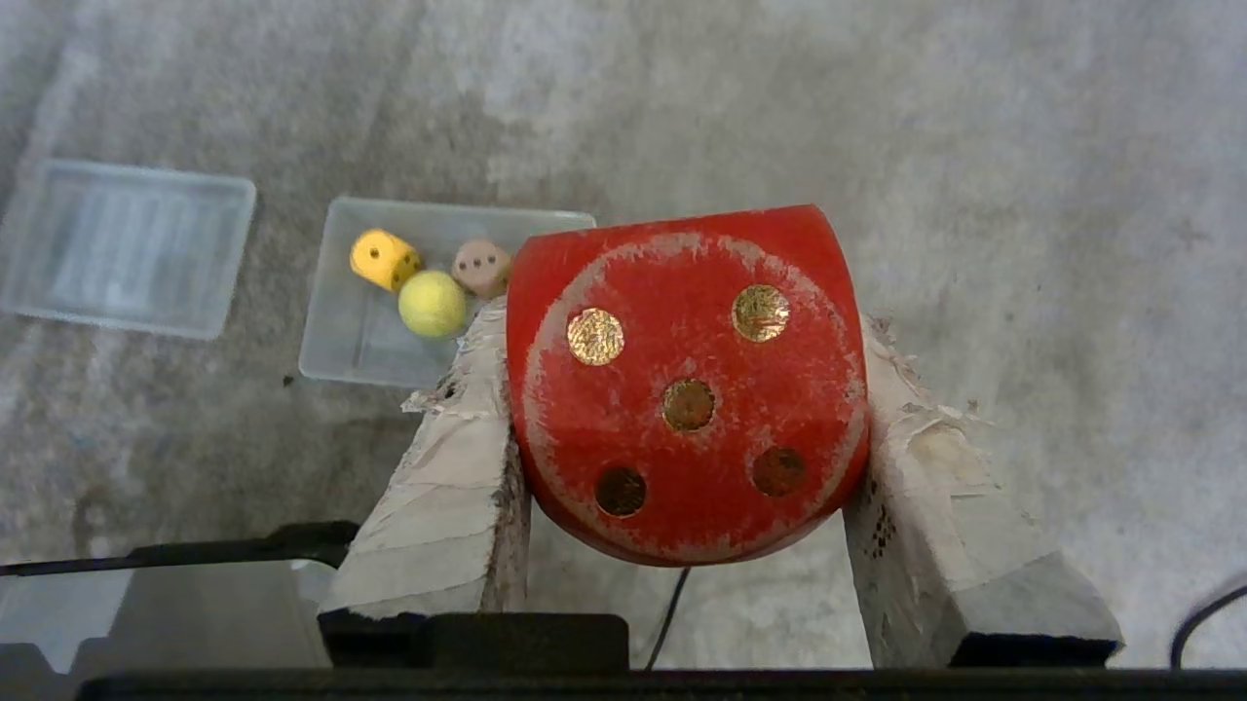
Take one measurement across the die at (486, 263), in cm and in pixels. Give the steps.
Actual span: about 5.0 cm
Edges: (468, 289), (498, 247)
Span in the image = sqrt((498 - 468)^2 + (289 - 247)^2) = 52 px
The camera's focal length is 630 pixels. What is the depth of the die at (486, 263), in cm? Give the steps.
Distance = focal length * actual span / span in the image = 630 * 5.0 / 52 = 60.6 cm
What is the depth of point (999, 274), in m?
0.62
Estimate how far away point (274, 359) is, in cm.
66.8
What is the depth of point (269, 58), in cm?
73.3
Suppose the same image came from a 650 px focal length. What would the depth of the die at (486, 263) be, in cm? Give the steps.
Distance = focal length * actual span / span in the image = 650 * 5.0 / 52 = 62.5 cm
